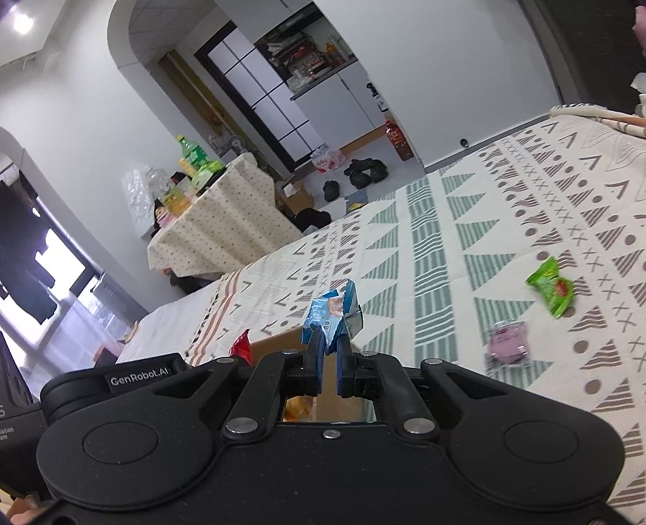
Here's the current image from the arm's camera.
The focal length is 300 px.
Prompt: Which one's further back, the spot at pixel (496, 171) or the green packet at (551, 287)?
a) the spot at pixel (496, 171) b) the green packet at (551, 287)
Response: a) the spot at pixel (496, 171)

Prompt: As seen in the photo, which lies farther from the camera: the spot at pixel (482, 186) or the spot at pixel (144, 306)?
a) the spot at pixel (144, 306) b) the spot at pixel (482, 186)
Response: a) the spot at pixel (144, 306)

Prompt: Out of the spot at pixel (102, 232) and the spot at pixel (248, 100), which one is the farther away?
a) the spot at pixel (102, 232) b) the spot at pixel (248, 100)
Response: b) the spot at pixel (248, 100)

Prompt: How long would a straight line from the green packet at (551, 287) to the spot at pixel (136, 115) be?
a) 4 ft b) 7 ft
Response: b) 7 ft

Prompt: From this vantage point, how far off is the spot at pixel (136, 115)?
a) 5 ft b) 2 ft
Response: a) 5 ft

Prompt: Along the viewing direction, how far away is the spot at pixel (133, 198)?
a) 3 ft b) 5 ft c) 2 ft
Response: b) 5 ft

